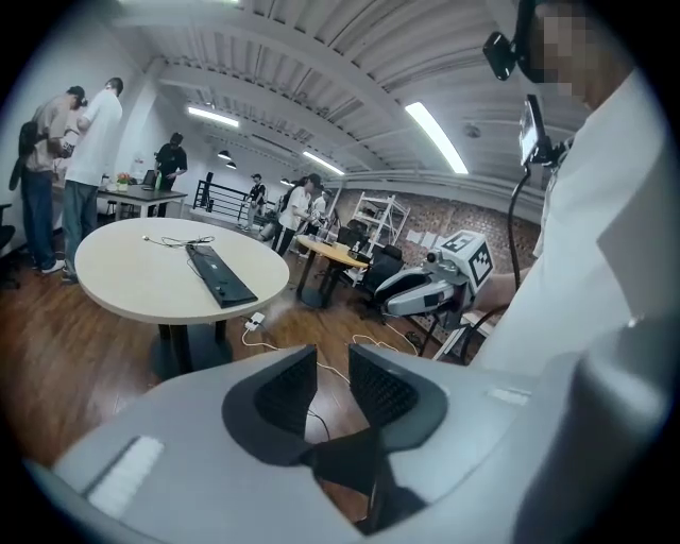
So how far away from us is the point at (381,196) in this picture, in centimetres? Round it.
322 cm
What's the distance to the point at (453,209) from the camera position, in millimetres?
2060 mm
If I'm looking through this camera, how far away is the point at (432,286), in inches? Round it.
8 in
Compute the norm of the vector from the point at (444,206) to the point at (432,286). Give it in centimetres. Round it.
272 cm
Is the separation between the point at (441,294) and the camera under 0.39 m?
Yep
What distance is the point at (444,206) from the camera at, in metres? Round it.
2.17 m
